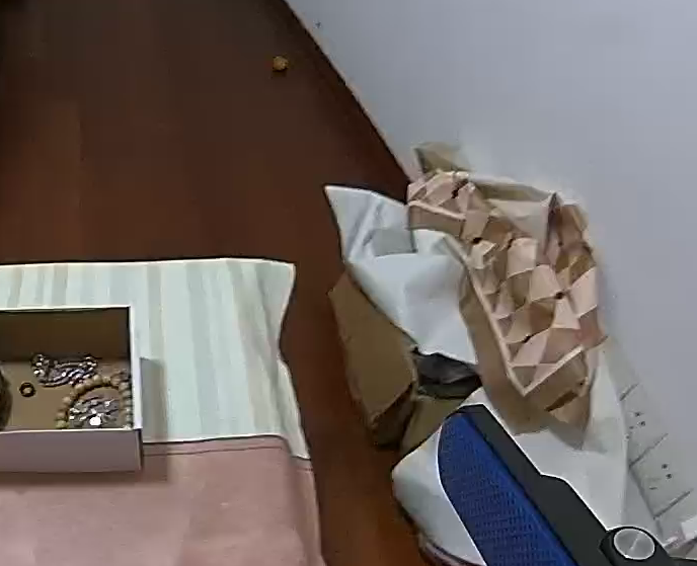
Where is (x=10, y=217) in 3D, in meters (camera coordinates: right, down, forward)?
(-0.733, -0.140, 1.219)

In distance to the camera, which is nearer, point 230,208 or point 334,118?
point 230,208

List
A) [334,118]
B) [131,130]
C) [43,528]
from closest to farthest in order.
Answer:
[43,528] < [131,130] < [334,118]

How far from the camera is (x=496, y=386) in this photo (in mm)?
871

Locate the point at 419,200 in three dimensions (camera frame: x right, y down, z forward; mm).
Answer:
(127, -140, 1087)

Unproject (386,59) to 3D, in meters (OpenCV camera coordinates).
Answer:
(0.110, -0.535, 1.457)

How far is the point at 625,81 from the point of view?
77.6 cm

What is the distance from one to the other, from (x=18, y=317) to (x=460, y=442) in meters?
0.461

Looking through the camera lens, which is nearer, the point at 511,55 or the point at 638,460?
the point at 638,460

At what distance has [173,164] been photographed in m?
1.455

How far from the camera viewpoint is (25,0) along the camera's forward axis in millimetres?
2009

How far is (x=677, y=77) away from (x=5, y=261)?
48.36 inches

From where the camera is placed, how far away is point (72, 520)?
0.426 m

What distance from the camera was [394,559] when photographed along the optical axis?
35.83 inches

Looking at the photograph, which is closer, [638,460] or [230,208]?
[638,460]

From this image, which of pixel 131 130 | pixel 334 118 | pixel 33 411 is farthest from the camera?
pixel 334 118

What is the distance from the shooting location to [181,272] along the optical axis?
627 mm

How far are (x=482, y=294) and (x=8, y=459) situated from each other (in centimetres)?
76.3

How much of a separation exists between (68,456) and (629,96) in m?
0.792

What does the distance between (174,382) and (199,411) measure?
37mm

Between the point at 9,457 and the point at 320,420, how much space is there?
68.4 centimetres

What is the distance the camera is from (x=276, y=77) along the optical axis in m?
1.832

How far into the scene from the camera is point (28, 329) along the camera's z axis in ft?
1.578
